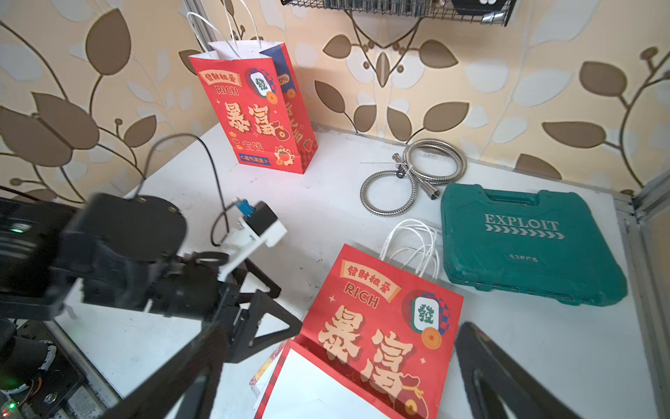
The tool case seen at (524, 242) sits 42.1 cm from the gripper's fingertips.
